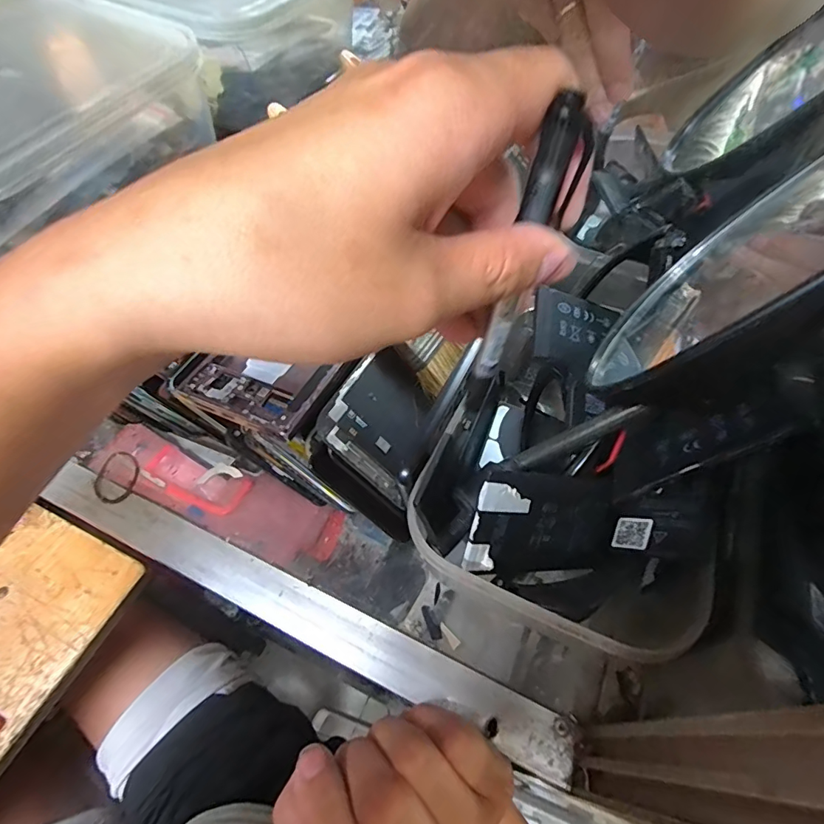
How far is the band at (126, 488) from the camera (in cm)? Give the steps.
Opposite edges: (117, 450), (116, 504)
Physical size ≈ 3.3 cm
Size in the image = √((117 − 116)² + (504 − 450)²) = 54 px
Focal length ≈ 480 px
Depth = focal length × physical size / size in the image = 480 × 3.3 / 54 = 29.3 cm
